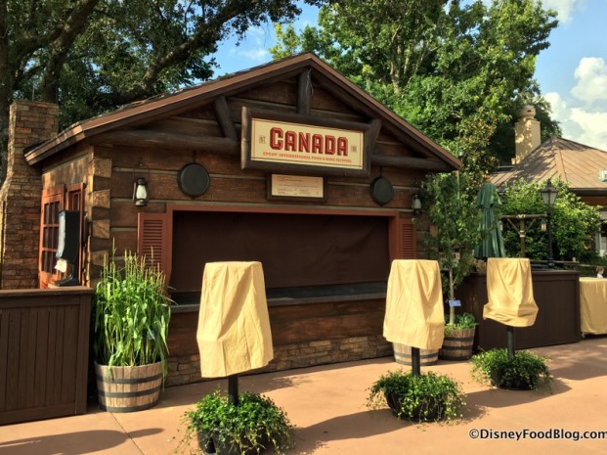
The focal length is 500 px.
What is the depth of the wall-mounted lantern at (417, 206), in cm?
819.5
